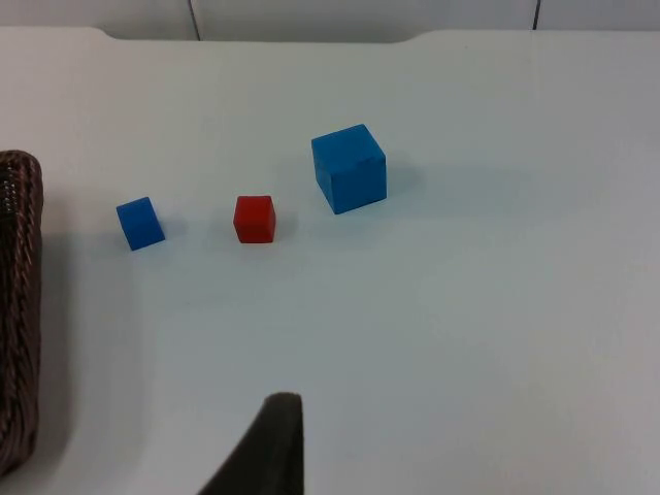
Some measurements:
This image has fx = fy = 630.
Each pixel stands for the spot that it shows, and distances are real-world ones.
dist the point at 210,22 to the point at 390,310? 0.478 m
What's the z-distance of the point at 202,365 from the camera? 0.456 m
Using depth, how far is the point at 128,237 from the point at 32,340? 0.127 m
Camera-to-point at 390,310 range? 0.474 m
